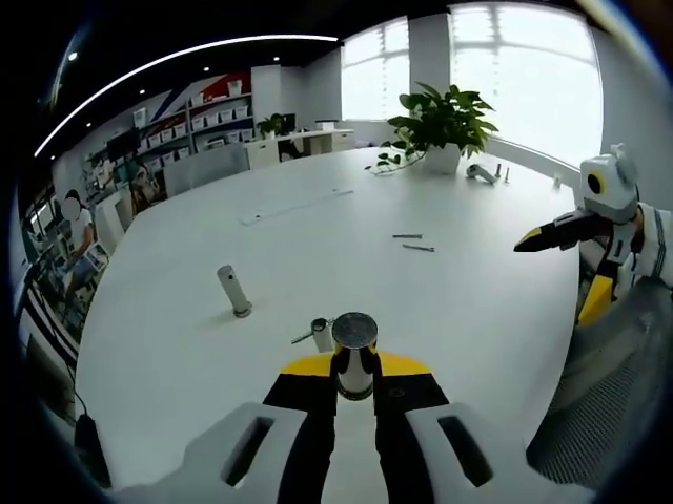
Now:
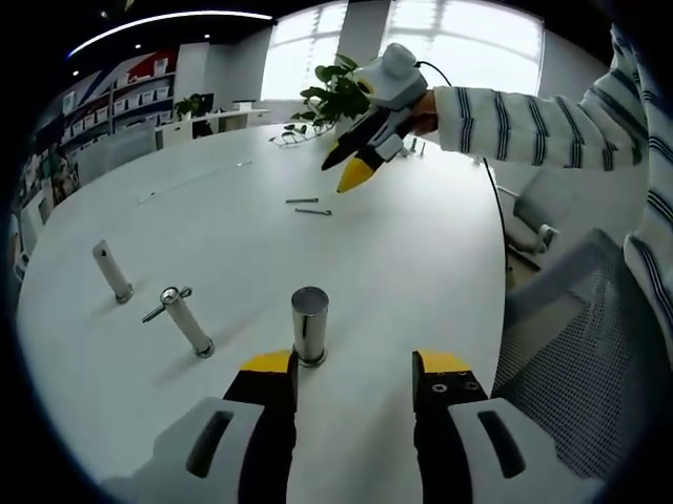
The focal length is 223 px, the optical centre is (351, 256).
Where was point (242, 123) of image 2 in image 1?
[327, 142]
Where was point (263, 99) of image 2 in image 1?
[344, 119]
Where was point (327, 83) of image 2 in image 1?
[412, 110]
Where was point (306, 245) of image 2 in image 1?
[415, 280]
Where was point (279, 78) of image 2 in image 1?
[356, 98]
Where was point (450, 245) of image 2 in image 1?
[533, 282]
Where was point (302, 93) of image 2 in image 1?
[389, 121]
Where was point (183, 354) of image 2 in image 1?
hidden
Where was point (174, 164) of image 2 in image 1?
[272, 187]
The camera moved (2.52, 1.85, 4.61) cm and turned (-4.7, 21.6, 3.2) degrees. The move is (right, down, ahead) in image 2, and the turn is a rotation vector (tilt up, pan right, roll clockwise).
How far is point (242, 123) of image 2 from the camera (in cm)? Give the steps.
In image 1: (327, 142)
Lens distortion: too large to triangulate
Estimated depth ≈ 251.6 cm
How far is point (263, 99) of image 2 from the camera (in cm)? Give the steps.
In image 1: (344, 119)
Lens distortion: too large to triangulate
Estimated depth ≈ 308.9 cm
